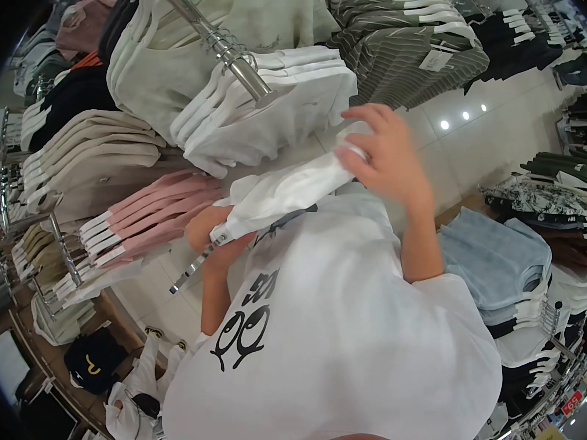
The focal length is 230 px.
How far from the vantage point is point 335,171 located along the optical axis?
283 mm

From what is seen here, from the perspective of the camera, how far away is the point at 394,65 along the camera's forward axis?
527mm

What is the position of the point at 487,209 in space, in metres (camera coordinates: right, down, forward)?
(1.205, -0.082, 1.027)

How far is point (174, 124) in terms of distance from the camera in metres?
0.461

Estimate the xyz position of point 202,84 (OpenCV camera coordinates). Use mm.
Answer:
(-233, -340, 460)

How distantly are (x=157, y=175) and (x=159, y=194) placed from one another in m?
0.210

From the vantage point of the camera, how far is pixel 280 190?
0.282 meters

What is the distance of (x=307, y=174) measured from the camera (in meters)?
0.285

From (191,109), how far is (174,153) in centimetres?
44.0

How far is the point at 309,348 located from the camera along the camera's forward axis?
0.587ft

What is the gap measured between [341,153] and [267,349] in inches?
9.29

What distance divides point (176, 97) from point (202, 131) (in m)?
0.228

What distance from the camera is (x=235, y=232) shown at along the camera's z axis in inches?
10.46

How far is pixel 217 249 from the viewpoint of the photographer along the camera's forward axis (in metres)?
0.304

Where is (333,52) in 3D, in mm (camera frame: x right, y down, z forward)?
(84, -394, 418)

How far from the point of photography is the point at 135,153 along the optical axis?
517 millimetres
